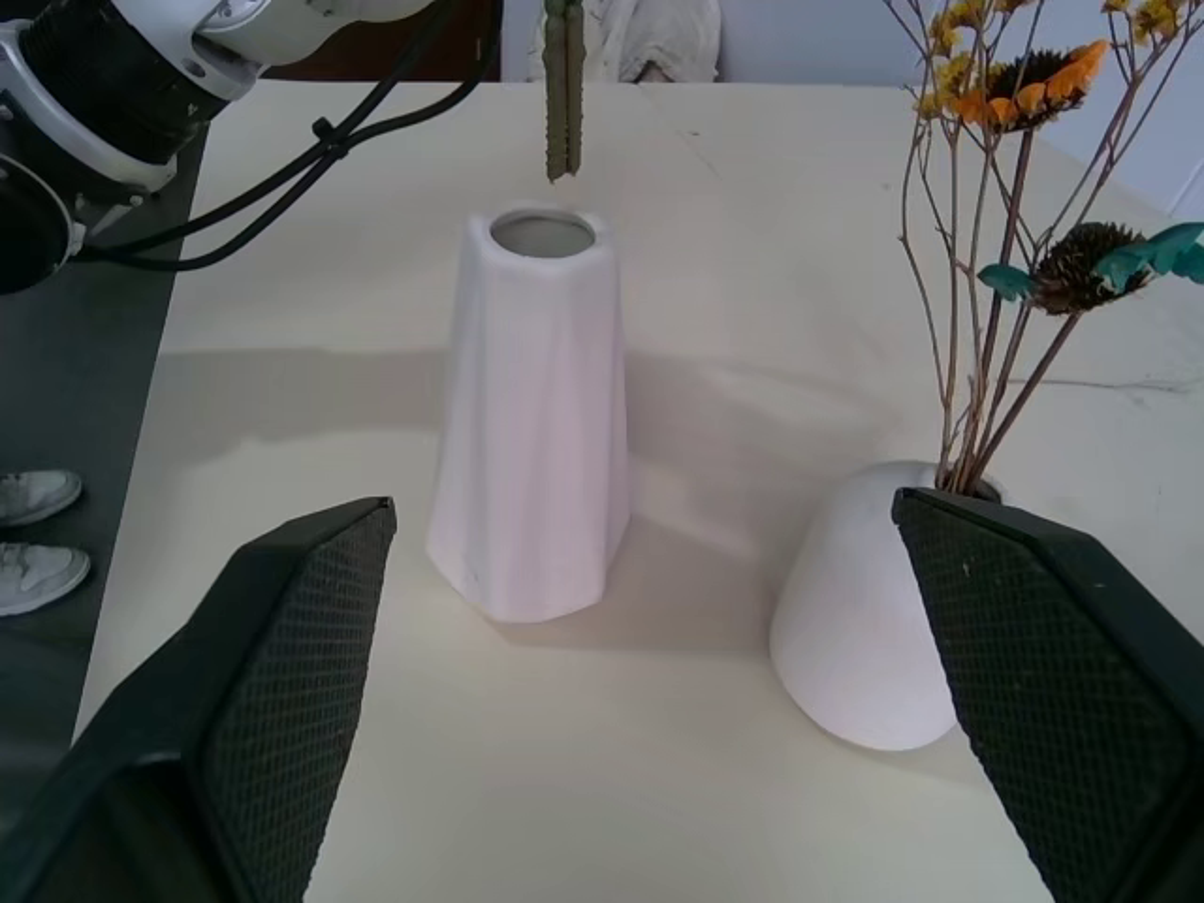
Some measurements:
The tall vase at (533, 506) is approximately 2.4 in in width.
